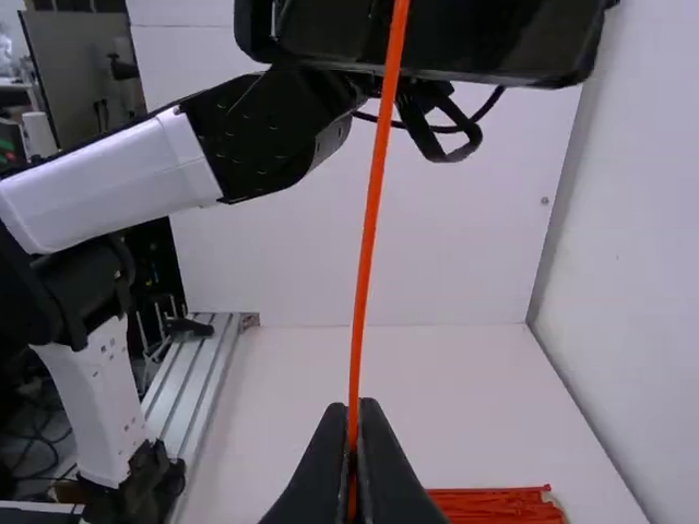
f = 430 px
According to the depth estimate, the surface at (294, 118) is 19.7 cm from the camera.
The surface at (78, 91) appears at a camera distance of 142.9 cm.
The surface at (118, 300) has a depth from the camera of 37.5 cm.
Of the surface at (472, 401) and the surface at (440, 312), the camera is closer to the surface at (472, 401).
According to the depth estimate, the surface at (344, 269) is 91.3 cm from the camera.
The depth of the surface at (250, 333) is 95.5 cm.
